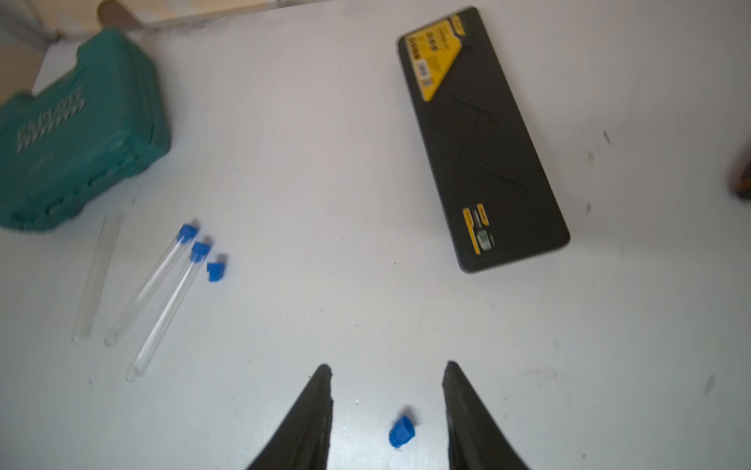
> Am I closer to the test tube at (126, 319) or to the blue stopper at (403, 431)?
the blue stopper
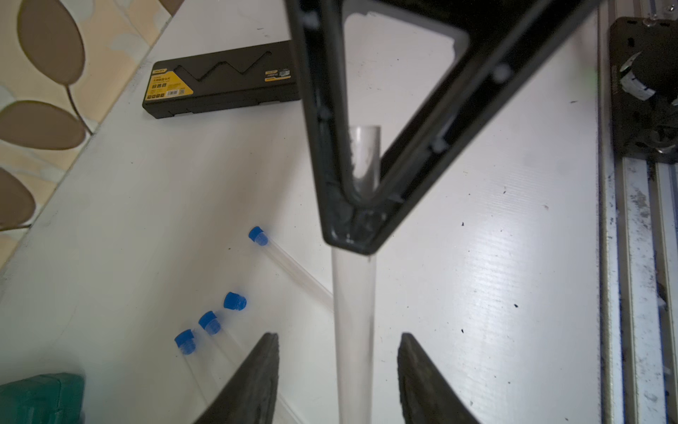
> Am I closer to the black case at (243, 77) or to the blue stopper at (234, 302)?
the blue stopper
